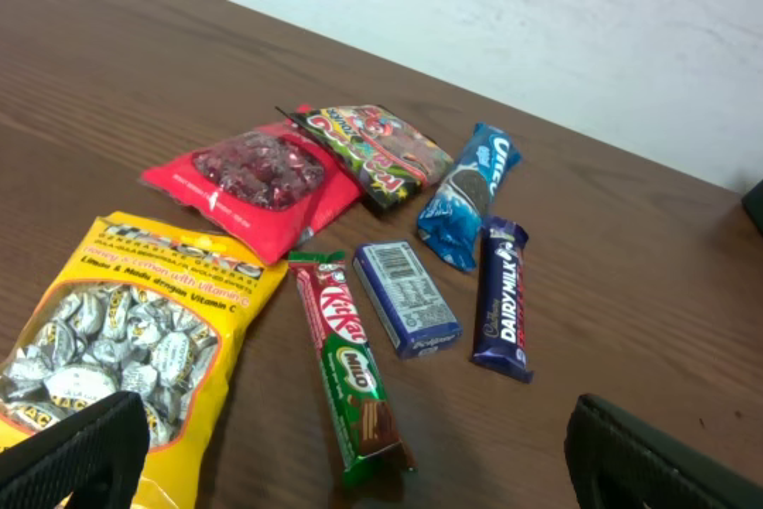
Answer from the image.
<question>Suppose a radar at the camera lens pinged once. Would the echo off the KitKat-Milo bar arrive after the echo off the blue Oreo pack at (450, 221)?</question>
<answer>no</answer>
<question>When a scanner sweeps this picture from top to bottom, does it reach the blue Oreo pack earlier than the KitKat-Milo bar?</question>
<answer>yes</answer>
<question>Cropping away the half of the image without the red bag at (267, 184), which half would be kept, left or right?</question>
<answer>left</answer>
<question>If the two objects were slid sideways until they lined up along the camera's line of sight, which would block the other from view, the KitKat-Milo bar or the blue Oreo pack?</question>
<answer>the KitKat-Milo bar</answer>
